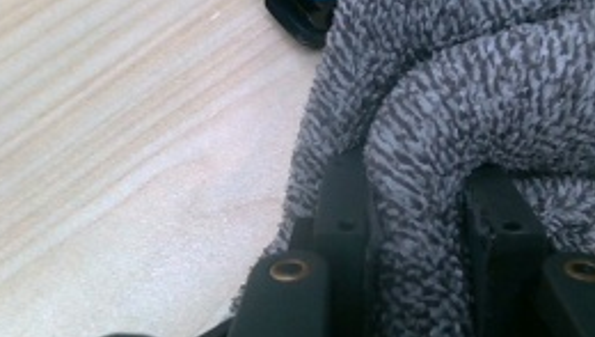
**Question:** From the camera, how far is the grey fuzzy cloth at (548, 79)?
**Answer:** about 7.4 cm

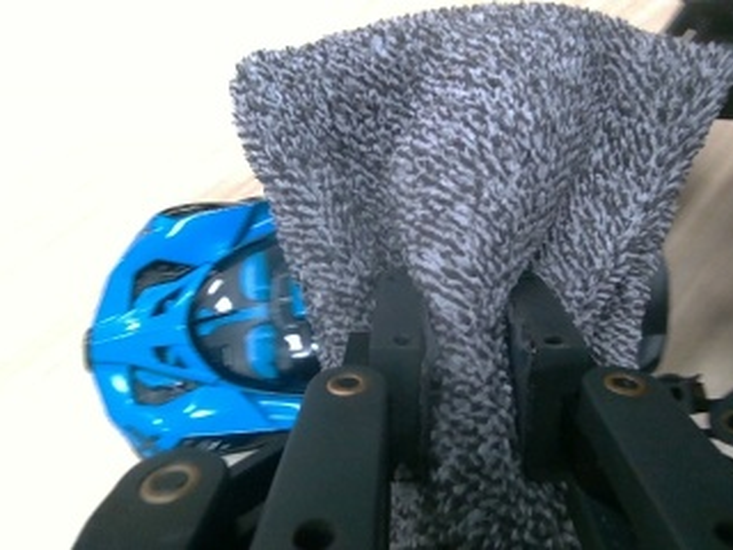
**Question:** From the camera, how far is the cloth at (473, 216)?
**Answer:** about 8.1 cm

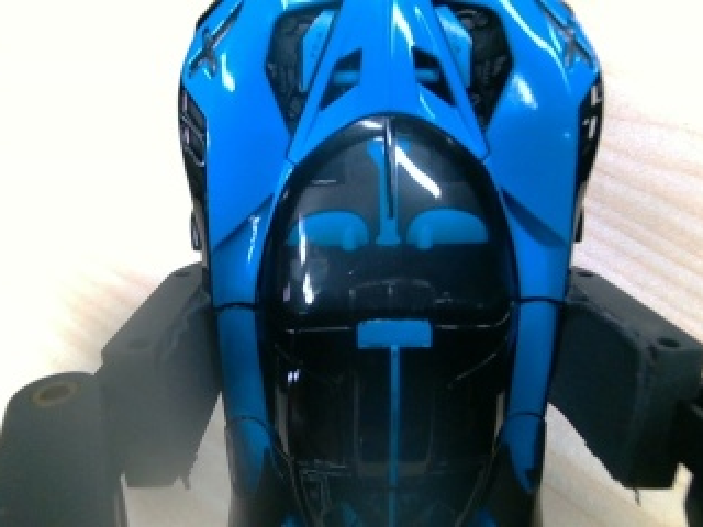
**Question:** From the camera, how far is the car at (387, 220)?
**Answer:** about 7.2 cm

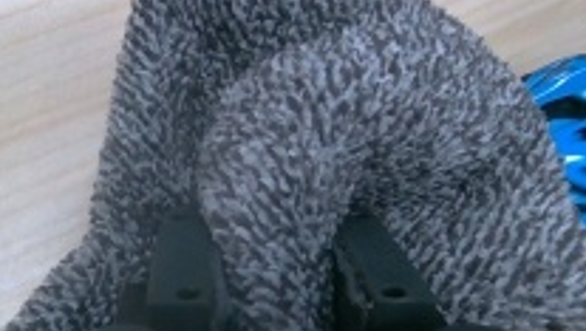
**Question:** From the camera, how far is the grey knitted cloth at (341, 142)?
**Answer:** about 9.6 cm

